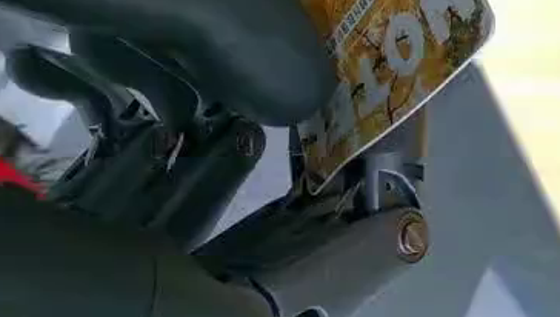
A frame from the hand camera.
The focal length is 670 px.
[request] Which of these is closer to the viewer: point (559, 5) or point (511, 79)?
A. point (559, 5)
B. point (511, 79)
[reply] A
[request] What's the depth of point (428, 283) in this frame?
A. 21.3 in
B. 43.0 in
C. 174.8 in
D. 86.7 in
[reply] B
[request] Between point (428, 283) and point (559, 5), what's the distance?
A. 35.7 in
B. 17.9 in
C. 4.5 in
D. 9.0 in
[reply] A
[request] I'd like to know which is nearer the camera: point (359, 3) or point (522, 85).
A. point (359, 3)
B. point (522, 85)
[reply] A
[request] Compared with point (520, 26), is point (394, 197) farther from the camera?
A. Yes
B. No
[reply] B
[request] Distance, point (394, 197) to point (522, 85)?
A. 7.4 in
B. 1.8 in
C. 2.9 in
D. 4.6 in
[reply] A
